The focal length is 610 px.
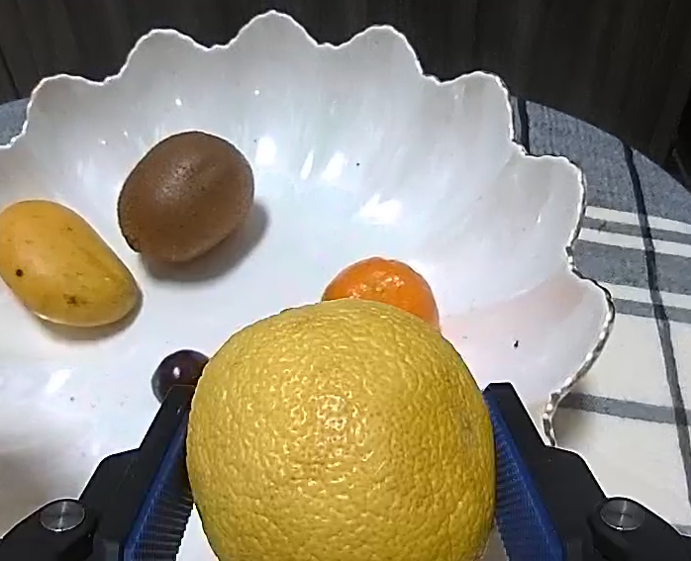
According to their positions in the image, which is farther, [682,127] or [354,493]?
[682,127]

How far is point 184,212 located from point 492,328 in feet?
0.45

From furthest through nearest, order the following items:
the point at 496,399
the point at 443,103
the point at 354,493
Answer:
the point at 443,103 → the point at 496,399 → the point at 354,493

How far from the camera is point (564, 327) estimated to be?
19.9 centimetres

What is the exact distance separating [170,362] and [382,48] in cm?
17.9

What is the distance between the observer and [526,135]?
1.105 ft

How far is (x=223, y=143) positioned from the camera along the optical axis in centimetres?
26.1

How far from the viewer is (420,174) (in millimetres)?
282

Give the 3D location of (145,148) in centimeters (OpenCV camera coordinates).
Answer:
(-10.5, -6.8, 30.2)

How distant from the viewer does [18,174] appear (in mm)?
268

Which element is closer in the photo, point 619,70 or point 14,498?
point 14,498

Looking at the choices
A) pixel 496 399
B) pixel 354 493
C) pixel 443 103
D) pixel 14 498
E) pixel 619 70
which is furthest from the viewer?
pixel 619 70

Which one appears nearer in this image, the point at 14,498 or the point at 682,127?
the point at 14,498

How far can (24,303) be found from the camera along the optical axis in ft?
0.79

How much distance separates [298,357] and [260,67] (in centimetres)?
24.0

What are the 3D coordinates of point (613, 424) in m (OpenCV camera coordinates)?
(0.112, 0.062, 0.233)

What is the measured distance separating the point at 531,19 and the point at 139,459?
2.424ft

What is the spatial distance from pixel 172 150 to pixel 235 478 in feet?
0.64

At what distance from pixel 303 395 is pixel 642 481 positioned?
7.41 inches

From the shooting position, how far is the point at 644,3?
0.64 metres

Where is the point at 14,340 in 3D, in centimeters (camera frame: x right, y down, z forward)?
(-15.1, 3.0, 25.0)

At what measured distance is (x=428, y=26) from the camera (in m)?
0.71

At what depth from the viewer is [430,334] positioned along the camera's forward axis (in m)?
0.11
